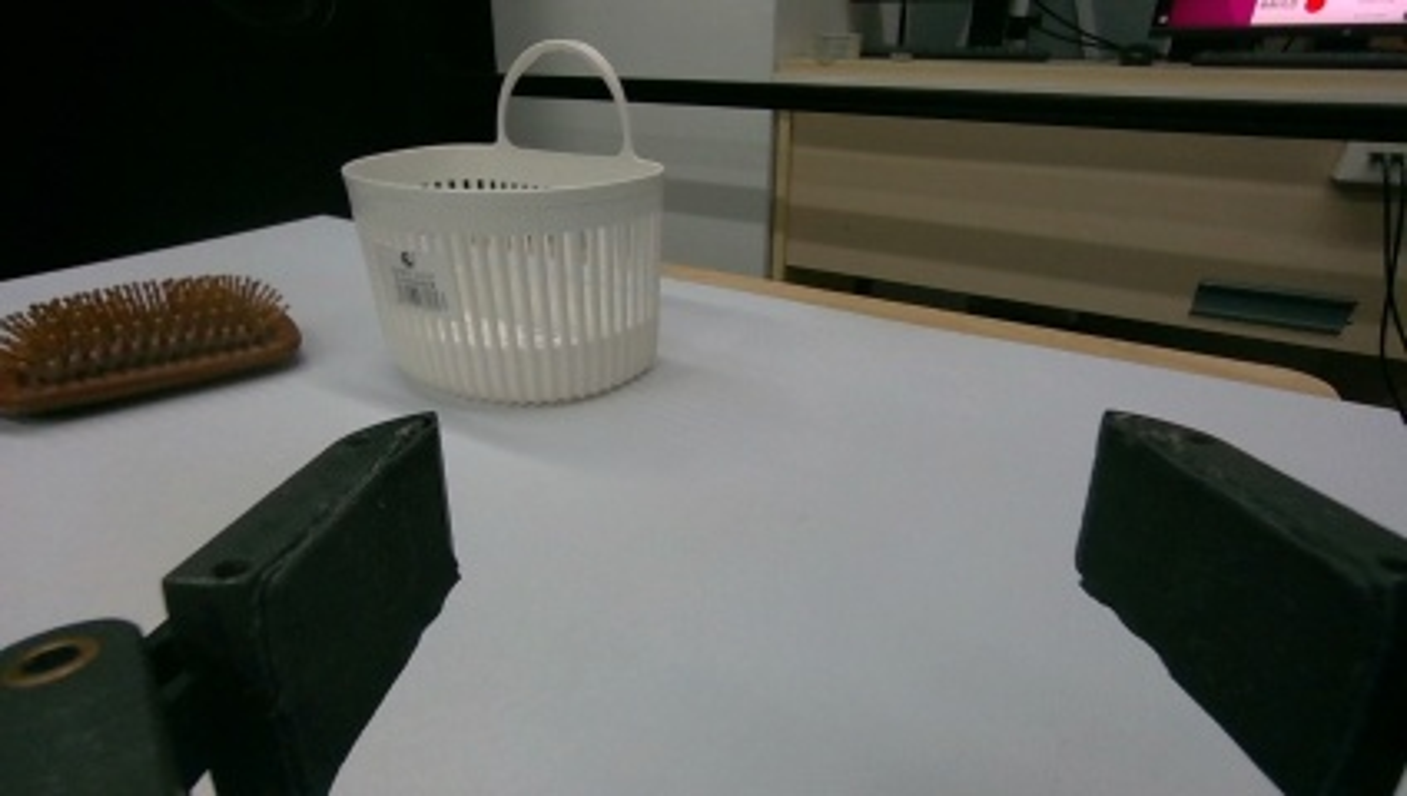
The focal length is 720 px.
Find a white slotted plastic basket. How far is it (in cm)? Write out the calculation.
Location: (512, 283)
Edges: (365, 267), (662, 195)
Span in the image = √((662 - 365)² + (267 - 195)²) = 306 px
Real span ≈ 14.4 cm
Depth = focal length · real span / span in the image = 720 · 14.4 / 306 = 33.9 cm
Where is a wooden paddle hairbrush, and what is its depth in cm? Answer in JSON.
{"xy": [141, 336], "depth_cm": 35.0}
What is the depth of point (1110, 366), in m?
0.386
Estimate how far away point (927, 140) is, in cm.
135.2
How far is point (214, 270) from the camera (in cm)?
53.8
